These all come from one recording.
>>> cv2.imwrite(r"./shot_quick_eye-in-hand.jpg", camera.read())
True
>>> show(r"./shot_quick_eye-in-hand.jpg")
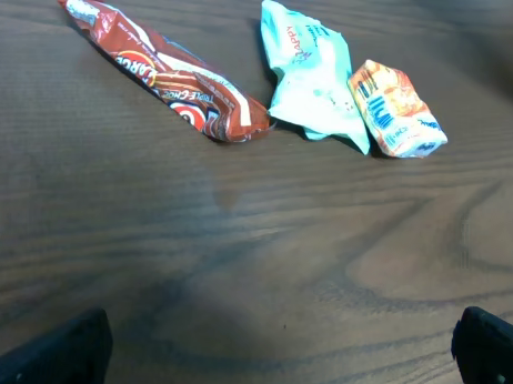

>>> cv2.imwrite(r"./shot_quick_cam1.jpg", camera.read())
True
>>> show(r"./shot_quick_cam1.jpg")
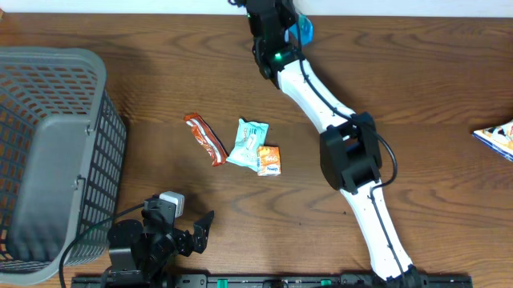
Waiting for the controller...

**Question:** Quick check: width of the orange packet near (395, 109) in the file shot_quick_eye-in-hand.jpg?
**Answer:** It's about 4.4 cm across.

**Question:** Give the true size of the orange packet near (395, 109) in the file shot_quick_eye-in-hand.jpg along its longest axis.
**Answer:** 8.2 cm end to end.

